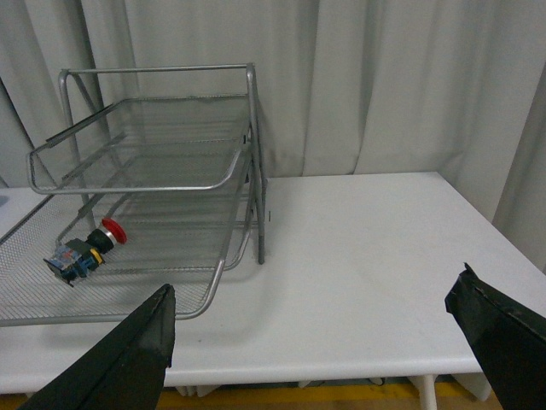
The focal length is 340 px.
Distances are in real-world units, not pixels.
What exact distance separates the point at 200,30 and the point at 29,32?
30.2 centimetres

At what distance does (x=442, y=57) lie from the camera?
630 mm

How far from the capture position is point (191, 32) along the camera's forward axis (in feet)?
1.976

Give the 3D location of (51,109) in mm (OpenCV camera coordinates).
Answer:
(-439, -197, 666)

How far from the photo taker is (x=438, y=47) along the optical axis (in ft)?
2.029

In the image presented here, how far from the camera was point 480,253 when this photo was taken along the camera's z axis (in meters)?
0.541

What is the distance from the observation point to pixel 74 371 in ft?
0.221

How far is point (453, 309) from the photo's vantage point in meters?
0.102

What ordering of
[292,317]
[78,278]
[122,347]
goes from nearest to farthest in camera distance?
[122,347], [78,278], [292,317]

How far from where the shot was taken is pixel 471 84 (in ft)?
2.180

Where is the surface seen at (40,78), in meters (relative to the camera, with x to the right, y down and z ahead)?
(-0.439, -0.247, 0.634)

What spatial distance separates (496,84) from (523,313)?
0.710 metres

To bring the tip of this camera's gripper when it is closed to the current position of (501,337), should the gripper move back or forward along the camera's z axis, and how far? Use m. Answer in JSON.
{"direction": "back", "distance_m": 0.020}

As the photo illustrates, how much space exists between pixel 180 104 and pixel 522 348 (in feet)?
2.233

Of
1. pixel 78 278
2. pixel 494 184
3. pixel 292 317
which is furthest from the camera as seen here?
pixel 494 184

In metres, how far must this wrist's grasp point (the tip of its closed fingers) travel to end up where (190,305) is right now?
0.247

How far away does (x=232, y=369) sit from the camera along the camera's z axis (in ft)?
1.233

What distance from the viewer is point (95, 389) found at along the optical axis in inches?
2.49

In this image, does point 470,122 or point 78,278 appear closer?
point 78,278

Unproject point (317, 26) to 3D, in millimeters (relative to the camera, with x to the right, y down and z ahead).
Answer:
(78, -320, 593)

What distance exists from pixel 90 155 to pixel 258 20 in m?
0.367

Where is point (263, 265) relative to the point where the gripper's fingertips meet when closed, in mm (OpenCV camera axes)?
(-24, 65, 429)

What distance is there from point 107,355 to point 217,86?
0.650m

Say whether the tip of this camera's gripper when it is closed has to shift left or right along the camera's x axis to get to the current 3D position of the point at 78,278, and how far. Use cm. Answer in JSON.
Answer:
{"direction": "left", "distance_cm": 21.8}

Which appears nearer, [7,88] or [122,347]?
[122,347]

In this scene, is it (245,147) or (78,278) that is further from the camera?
(245,147)
